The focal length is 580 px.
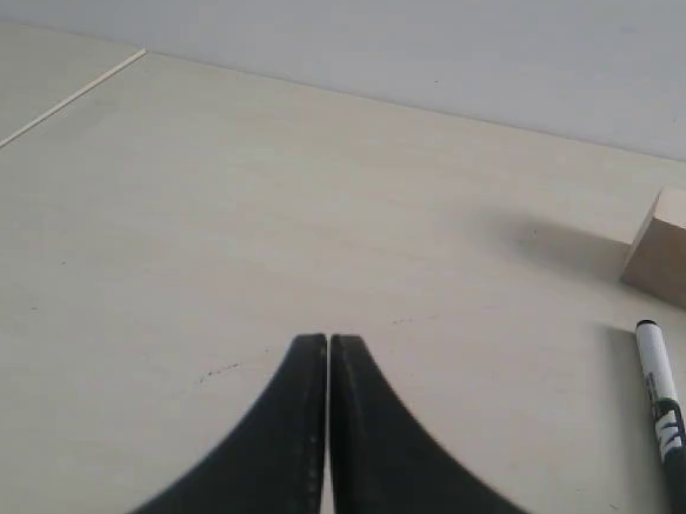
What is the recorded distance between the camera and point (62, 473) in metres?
0.275

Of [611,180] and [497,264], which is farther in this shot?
[611,180]

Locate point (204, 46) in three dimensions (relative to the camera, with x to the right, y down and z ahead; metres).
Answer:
(-0.163, -0.247, 0.666)

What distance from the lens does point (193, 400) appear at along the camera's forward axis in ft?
1.033

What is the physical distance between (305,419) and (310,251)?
34.7 centimetres

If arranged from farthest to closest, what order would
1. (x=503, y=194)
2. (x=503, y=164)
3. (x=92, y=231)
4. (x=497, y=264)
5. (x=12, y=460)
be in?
(x=503, y=164) > (x=503, y=194) > (x=497, y=264) > (x=92, y=231) > (x=12, y=460)

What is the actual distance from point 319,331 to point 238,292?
0.202ft

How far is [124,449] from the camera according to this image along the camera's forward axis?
288mm

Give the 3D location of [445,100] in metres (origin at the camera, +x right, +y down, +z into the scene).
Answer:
(0.116, -0.177, 0.651)

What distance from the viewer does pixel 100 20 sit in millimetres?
671

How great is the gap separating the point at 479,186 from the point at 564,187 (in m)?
0.087

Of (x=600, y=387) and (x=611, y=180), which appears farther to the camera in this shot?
(x=611, y=180)

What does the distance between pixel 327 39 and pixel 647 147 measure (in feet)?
1.216

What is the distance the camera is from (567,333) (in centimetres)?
39.9

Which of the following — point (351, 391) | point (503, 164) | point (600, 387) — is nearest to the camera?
point (351, 391)

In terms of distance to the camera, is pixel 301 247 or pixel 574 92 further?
pixel 574 92

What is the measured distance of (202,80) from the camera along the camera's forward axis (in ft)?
2.097

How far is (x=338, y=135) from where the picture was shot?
58.0cm

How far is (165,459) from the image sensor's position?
287 mm

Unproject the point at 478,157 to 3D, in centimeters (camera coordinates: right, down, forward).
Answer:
(13.7, -10.1, 58.5)

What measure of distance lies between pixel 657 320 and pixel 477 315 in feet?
0.437

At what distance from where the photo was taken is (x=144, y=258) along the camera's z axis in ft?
1.301

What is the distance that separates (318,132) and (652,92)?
0.349m
